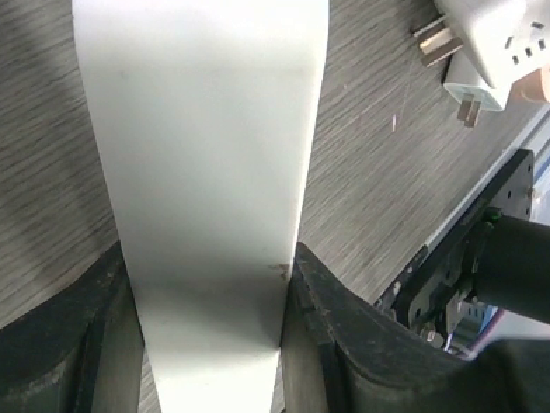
(1) Camera-to-point at [295, 371] range? [m] No need to be exact.
Solution: 0.11
(2) Looking at this photo, what's the depth of the point at [227, 80]? [m] No need to be exact.
Solution: 0.08
(3) Which is closer: the point at [157, 308], the point at [139, 30]?
Solution: point at [139, 30]
(4) Determine whether the point at [522, 152] is positioned farther from the camera than the point at [460, 170]. True or false?
Solution: true
